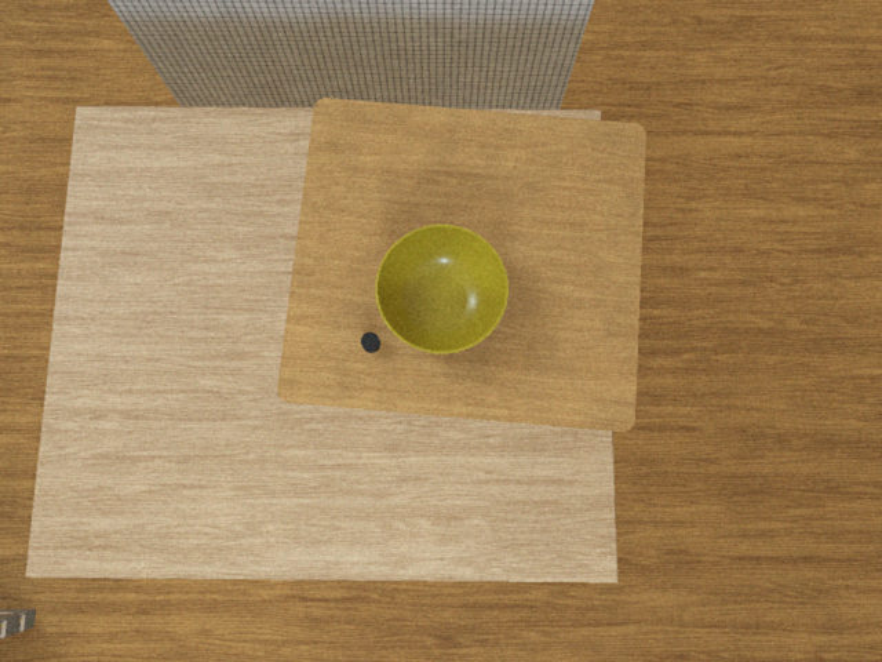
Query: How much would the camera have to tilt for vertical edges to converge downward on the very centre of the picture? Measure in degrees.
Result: 11
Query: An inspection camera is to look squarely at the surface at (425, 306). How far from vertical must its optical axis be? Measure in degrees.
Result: 1
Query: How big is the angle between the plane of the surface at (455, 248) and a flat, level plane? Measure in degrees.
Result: 56
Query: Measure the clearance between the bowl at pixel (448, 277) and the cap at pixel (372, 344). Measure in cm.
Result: 2.8
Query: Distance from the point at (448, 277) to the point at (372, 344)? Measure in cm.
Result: 14.0
